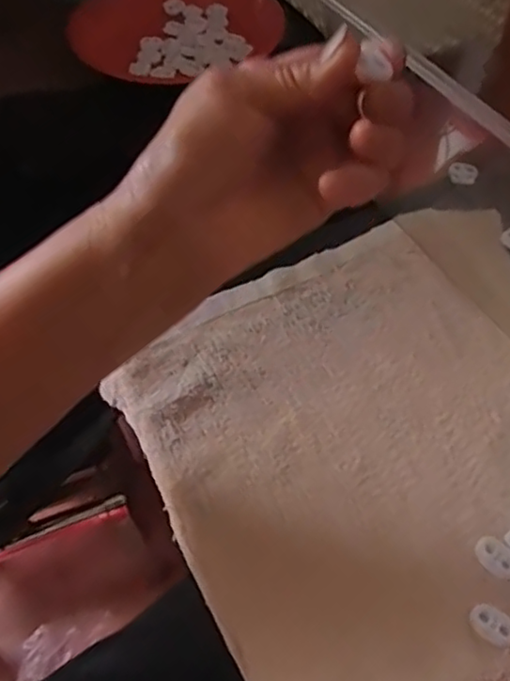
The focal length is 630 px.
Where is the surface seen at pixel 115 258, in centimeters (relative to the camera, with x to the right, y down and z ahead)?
(-5.5, -3.3, 25.7)

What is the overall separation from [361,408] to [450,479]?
0.064 meters

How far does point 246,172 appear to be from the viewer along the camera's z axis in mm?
253

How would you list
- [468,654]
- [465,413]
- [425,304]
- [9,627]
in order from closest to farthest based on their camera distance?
[468,654], [465,413], [425,304], [9,627]

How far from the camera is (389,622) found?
301 mm

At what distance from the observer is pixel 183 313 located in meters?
0.287

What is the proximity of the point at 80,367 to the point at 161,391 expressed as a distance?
0.093 m

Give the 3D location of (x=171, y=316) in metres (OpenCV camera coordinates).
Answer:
(-0.037, -0.011, 0.286)

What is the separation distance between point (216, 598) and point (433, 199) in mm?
319

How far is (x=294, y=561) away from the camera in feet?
1.076

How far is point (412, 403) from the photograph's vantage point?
1.209ft

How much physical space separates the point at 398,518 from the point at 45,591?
0.891 meters

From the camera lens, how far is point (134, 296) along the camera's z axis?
26.9 cm

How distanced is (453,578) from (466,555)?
0.047ft

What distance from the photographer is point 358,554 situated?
0.324 metres

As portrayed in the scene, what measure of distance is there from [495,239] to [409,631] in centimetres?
26.9

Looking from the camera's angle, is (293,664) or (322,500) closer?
(293,664)

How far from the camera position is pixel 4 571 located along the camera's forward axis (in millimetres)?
1036

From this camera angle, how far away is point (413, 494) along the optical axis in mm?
338

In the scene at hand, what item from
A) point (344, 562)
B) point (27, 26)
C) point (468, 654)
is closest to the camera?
point (468, 654)

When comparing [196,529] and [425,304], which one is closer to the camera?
[196,529]

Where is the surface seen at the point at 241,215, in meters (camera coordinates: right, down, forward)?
(-0.005, -0.052, 0.259)

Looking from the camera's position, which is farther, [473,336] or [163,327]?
[473,336]
